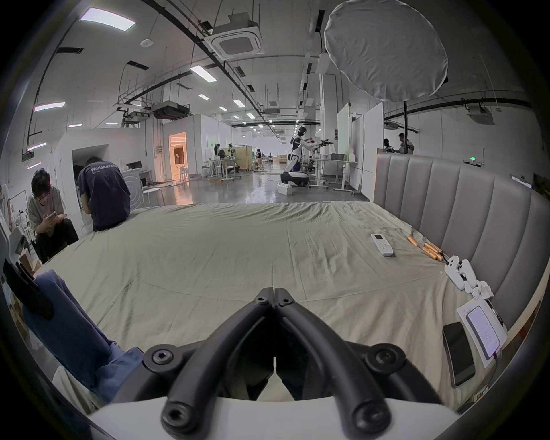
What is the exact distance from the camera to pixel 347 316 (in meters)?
0.277

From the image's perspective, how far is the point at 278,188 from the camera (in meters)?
3.397

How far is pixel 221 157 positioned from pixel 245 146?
1.103 meters

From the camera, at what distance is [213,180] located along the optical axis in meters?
5.572

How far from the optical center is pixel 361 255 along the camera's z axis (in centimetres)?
46.9

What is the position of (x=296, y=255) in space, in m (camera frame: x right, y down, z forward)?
(0.065, 0.111, 0.494)

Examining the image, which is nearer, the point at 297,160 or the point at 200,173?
the point at 297,160

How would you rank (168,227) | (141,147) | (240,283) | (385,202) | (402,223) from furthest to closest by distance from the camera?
(141,147) → (385,202) → (168,227) → (402,223) → (240,283)

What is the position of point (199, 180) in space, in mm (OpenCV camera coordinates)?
(-2991, -1566, 5871)

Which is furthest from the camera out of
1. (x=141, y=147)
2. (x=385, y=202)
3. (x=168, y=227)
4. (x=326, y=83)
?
(x=141, y=147)

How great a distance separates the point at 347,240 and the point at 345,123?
13.192 ft

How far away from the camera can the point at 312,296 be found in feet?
1.112

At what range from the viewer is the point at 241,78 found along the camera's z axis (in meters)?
5.186

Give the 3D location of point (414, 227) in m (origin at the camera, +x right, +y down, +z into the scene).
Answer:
(0.659, 0.032, 0.582)

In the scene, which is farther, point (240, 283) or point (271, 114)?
point (271, 114)

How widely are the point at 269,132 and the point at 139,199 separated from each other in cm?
574.5

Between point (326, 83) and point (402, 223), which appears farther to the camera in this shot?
point (326, 83)

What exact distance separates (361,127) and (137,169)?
176.37 inches

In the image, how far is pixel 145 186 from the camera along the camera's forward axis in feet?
17.773

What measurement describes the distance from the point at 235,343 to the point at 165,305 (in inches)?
14.37

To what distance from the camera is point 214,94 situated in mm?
5511

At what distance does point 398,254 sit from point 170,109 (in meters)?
7.795

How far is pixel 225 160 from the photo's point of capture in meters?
6.023
